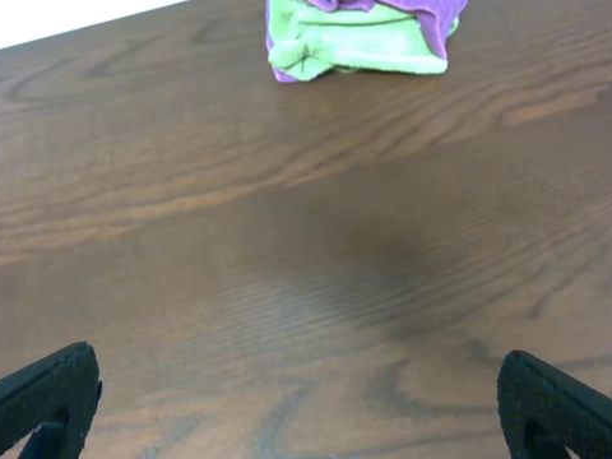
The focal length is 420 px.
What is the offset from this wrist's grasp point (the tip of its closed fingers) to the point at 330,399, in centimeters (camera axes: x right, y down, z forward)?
(2.1, 8.8, 20.4)

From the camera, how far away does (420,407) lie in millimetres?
293

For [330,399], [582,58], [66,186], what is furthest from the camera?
[582,58]

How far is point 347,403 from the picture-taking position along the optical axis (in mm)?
297

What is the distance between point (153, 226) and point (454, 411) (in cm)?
29.4

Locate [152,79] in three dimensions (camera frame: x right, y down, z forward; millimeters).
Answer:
(-183, -178, 484)

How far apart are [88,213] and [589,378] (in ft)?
1.45

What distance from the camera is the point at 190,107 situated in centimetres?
45.6

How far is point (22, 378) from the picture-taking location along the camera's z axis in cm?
7.6

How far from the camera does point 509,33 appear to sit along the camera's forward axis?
47.2 centimetres

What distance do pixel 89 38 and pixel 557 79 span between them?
56.6cm

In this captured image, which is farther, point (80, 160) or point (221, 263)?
point (80, 160)

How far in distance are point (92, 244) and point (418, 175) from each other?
12.23 inches

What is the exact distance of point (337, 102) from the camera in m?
0.44

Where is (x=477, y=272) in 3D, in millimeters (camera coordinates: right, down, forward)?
(139, 35, 338)

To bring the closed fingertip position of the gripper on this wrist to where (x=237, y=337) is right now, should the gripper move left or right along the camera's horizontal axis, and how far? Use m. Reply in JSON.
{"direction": "left", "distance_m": 0.051}

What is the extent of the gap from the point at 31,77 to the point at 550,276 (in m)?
0.61

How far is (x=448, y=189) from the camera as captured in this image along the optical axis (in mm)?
379

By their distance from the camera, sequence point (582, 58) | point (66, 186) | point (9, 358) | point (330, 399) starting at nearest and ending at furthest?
point (330, 399) < point (9, 358) < point (66, 186) < point (582, 58)

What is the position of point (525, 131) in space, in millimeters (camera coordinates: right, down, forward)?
(212, -94, 403)

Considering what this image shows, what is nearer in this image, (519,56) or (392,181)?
(392,181)

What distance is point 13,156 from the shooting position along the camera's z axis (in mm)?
442

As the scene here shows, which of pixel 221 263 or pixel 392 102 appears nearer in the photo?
pixel 221 263

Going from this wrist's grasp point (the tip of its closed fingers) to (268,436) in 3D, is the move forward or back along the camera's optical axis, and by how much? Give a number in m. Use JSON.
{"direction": "forward", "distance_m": 0.195}

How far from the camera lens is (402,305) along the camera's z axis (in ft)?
1.08

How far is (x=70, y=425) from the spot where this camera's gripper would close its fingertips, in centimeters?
4.8

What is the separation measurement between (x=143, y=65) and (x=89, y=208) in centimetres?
20.7
